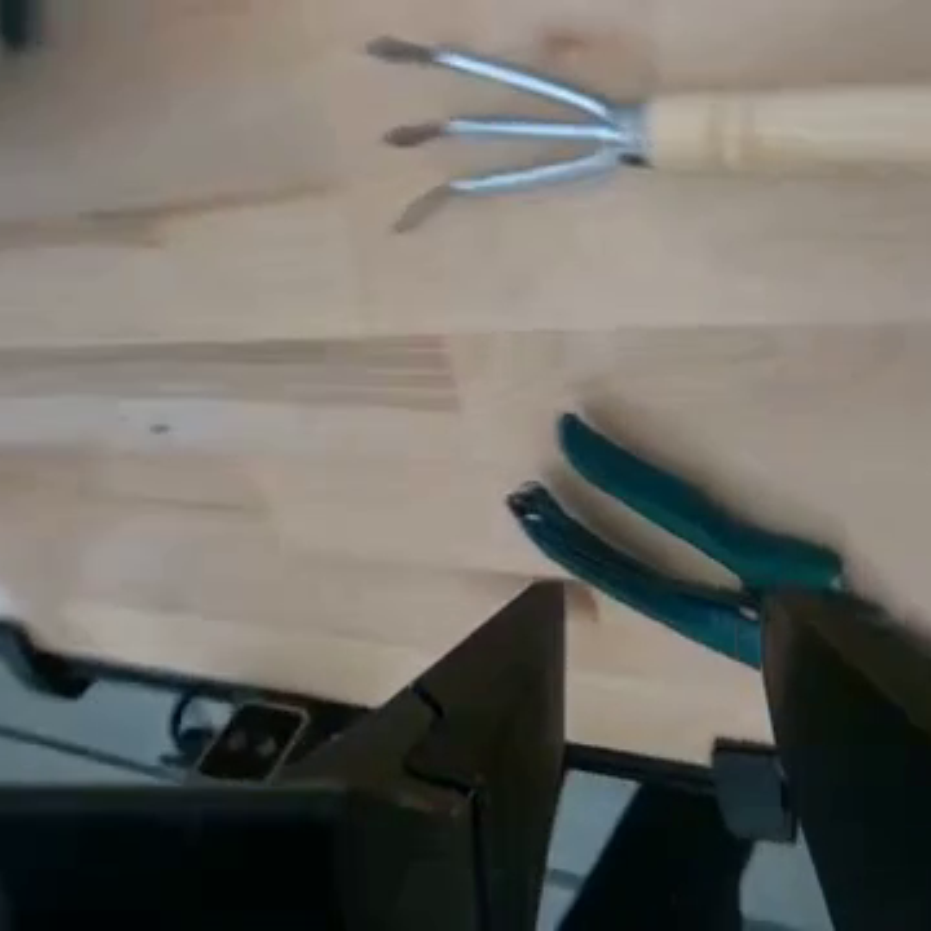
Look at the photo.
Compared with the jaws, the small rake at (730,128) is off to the right.
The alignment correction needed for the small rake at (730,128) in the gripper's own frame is 2 centimetres to the right and 6 centimetres up.
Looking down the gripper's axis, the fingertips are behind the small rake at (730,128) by 10 centimetres.
